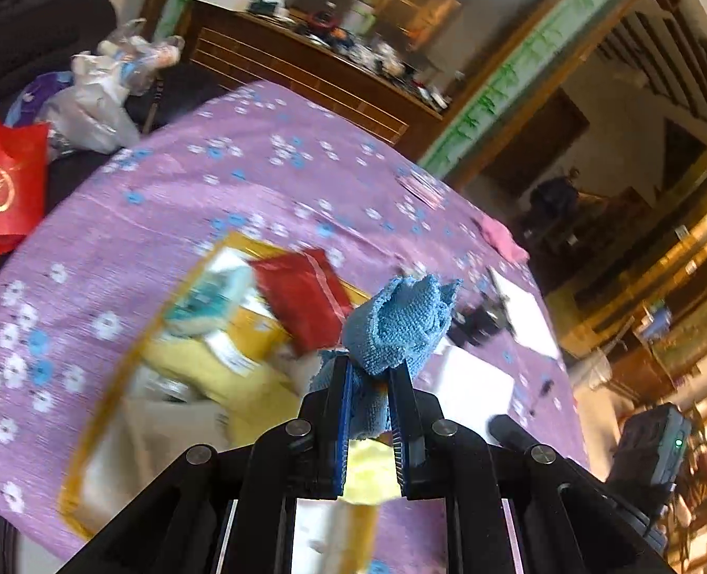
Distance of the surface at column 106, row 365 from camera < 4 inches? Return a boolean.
false
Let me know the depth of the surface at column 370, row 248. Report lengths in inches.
The surface at column 370, row 248 lies at roughly 17.1 inches from the camera.
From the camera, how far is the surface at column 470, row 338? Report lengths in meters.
The camera is separated from the surface at column 470, row 338 by 0.454 meters.
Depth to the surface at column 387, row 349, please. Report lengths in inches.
From the viewpoint of this photo, the surface at column 387, row 349 is 4.5 inches away.
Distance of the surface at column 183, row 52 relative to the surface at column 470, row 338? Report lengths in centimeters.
A string stretched from the surface at column 470, row 338 to the surface at column 183, row 52 would measure 147.3 centimeters.
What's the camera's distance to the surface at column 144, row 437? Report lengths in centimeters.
The estimated depth of the surface at column 144, row 437 from the camera is 16.0 centimeters.
